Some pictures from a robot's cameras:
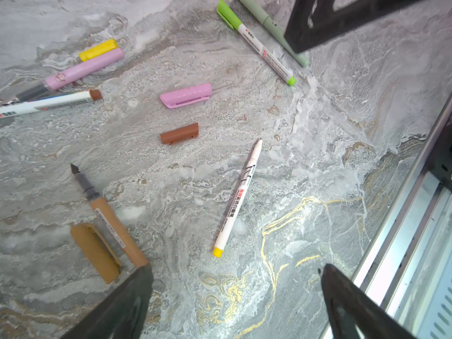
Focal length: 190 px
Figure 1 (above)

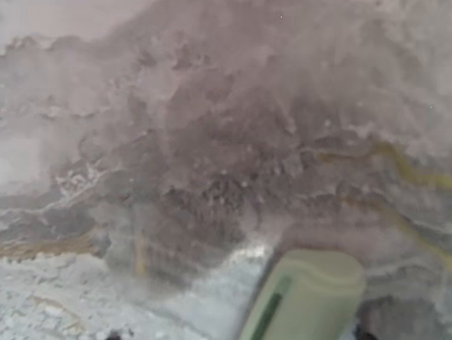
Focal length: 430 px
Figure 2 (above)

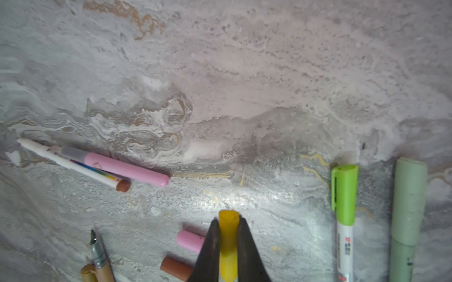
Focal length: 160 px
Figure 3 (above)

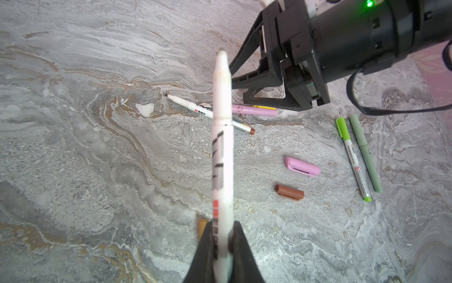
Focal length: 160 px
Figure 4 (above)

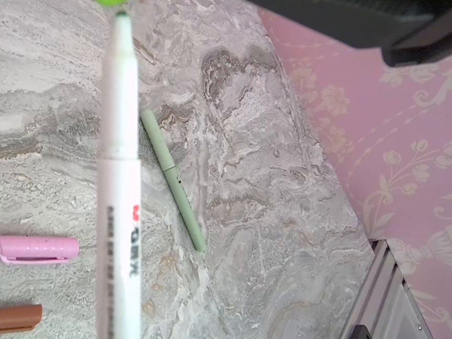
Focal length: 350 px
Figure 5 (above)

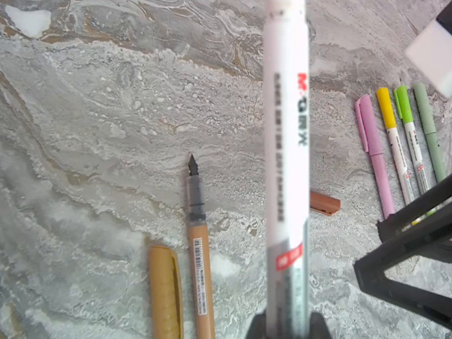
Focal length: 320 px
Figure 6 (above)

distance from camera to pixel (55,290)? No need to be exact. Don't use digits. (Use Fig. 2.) twelve centimetres
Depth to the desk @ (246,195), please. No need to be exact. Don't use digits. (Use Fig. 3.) fourteen centimetres
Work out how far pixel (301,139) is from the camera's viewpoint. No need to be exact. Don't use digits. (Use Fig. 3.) twelve centimetres
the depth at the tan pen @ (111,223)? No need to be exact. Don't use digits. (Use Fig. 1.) nineteen centimetres
